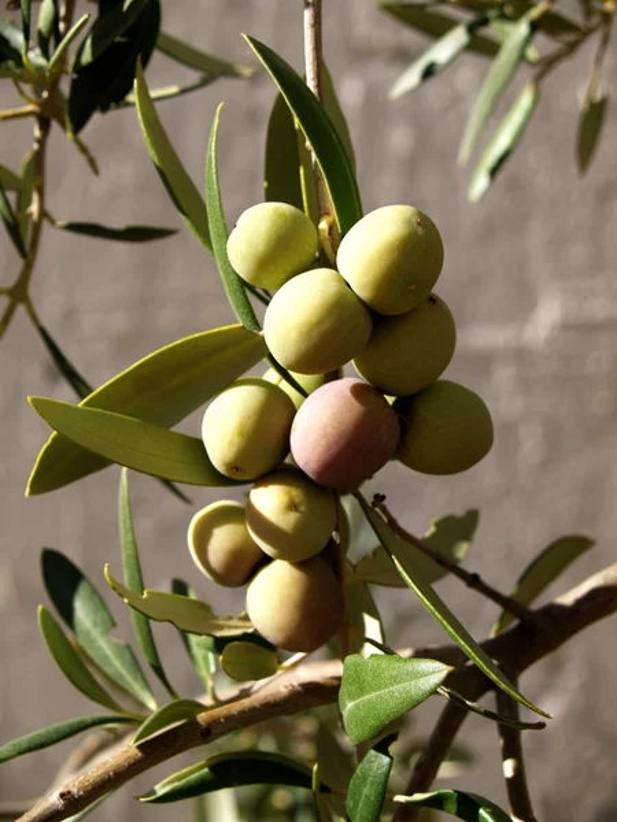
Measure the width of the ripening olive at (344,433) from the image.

18 millimeters

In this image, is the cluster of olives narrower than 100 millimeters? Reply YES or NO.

YES

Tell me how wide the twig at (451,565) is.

2 millimeters

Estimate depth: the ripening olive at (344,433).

234 millimeters

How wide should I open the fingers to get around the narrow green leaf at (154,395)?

12 millimeters

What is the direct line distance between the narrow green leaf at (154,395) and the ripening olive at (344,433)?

37 millimeters

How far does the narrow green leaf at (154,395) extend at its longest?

47 millimeters

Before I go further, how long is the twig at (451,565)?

41 millimeters

